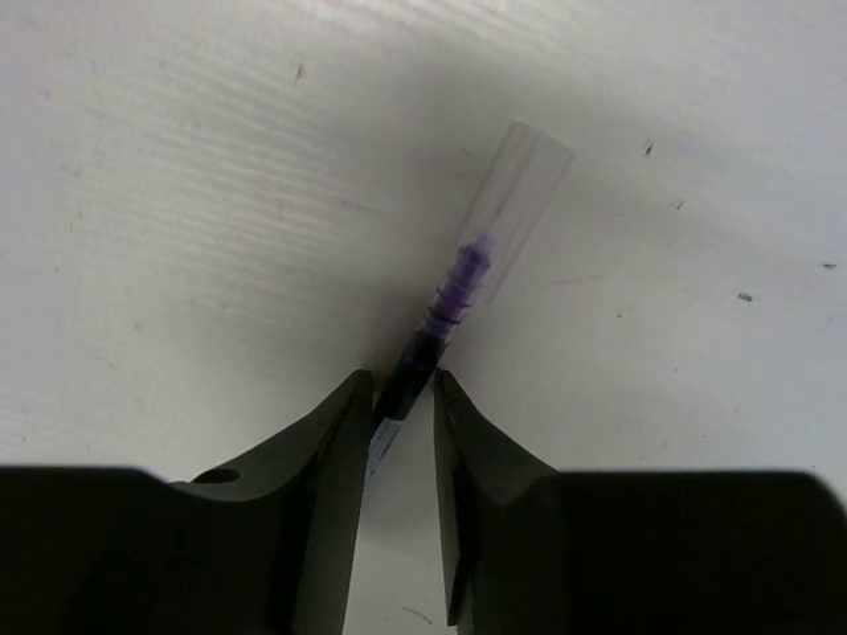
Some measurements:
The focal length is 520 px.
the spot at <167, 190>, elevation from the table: 0.00 m
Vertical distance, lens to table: 0.13 m
